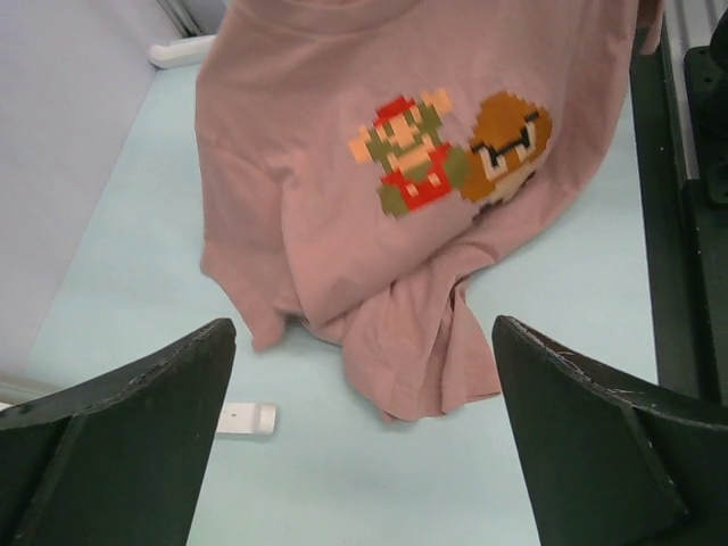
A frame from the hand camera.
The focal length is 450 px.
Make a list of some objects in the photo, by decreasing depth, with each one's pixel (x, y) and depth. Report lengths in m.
white plastic bar: [193, 50]; 0.709 m
white plastic bar: [236, 418]; 0.429 m

